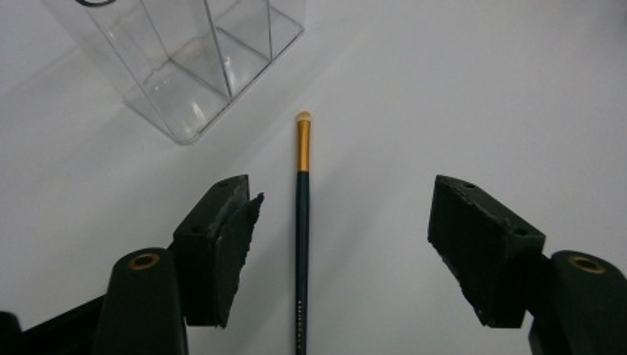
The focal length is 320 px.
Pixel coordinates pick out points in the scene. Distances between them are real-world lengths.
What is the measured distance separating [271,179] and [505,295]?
0.470 ft

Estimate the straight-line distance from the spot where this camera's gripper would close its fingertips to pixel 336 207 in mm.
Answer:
79

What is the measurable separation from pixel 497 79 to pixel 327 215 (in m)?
0.17

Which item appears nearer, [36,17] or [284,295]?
[284,295]

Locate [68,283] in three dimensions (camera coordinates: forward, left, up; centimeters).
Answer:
(16.6, 12.8, -5.5)

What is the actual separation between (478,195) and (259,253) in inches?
4.91

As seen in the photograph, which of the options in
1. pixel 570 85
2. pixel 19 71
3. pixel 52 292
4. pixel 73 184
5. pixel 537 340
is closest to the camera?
pixel 537 340

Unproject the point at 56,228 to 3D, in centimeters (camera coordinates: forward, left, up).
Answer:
(17.5, 14.1, -2.8)

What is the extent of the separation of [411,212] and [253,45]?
0.14 metres

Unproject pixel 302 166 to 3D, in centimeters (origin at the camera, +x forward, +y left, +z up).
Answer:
(19.4, 0.7, 0.7)

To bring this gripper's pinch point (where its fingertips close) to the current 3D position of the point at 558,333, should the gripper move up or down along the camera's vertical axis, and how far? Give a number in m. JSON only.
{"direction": "down", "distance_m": 0.019}

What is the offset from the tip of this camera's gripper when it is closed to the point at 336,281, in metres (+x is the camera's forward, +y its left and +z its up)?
(0.062, -0.003, -0.050)

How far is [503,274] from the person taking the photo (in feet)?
0.23

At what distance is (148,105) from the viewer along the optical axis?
0.590 feet

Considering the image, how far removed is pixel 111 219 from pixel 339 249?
5.09 inches

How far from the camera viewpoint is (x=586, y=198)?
0.675 ft

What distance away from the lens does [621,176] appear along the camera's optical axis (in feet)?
0.70

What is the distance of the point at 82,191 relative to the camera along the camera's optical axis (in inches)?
7.23

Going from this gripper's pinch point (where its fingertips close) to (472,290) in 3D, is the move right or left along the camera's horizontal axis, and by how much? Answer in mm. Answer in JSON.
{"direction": "right", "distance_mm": 30}

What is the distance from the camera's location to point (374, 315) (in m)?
0.17

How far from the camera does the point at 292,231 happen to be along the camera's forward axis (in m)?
0.18

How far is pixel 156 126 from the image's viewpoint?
0.20m

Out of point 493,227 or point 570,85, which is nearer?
point 493,227

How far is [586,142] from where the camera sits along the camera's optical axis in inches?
8.71

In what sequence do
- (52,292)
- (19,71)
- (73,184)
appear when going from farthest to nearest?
(19,71), (73,184), (52,292)

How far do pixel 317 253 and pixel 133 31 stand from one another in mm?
135
